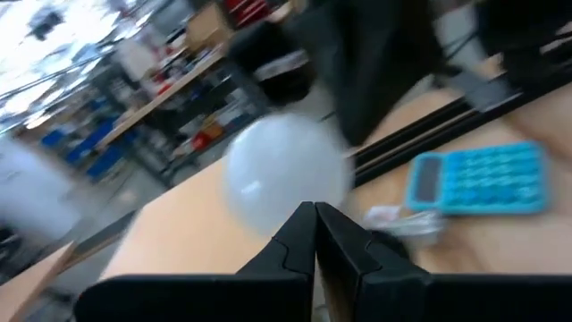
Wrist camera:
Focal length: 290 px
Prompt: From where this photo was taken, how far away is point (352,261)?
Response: Close to 0.06 m.

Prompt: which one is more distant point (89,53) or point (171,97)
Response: Point (89,53) is more distant.

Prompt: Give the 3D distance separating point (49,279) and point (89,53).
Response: Estimated: 3.67 m.

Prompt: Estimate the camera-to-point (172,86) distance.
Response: 2.05 m, roughly.

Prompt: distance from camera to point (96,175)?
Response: Depth: 4.24 m.

